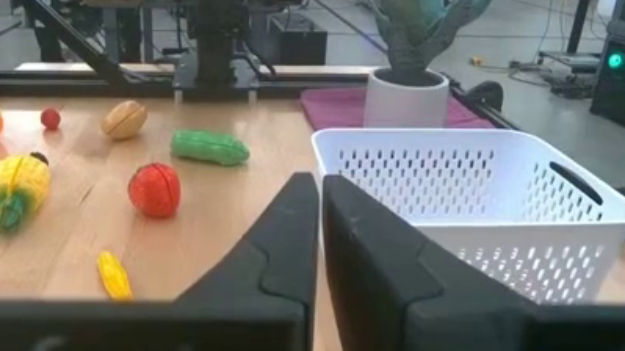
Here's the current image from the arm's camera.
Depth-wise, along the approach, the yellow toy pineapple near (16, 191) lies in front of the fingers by 281 millimeters.
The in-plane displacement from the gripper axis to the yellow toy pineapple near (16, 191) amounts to 224 millimeters to the left and 149 millimeters down.
